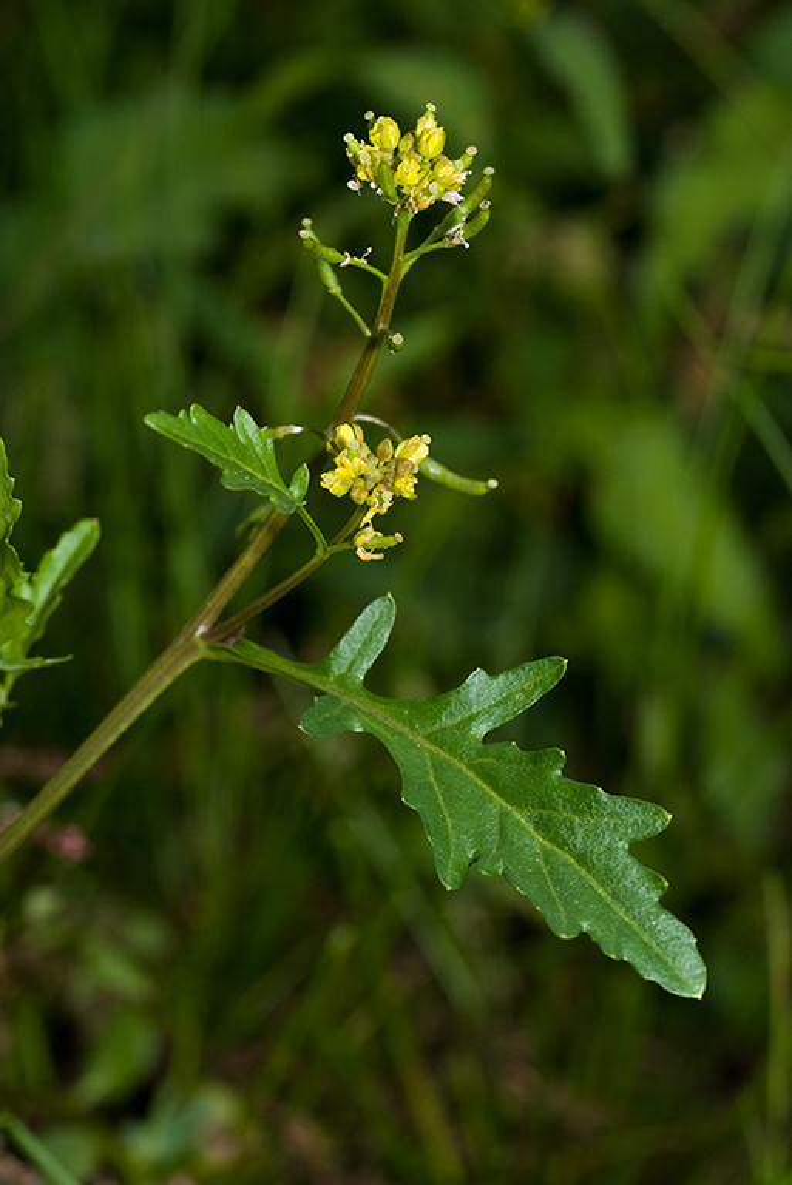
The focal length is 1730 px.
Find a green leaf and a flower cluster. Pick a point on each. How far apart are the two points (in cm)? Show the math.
Green leaf: pixel (505, 801), depth ≈ 14.2 cm
Flower cluster: pixel (374, 480), depth ≈ 13.9 cm
Difference in the image plane ≈ 2.8 cm
Depth difference = 14.2 - 13.9 = 0.3 cm
Total distance = sqrt(difference in the image plane^2 + depth difference^2) = sqrt(2.8^2 + 0.3^2) = 2.8 cm
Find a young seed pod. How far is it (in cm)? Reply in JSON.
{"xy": [456, 479], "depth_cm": 14.4}
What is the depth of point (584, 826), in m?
0.141
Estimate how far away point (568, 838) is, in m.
0.140
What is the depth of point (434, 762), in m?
0.145
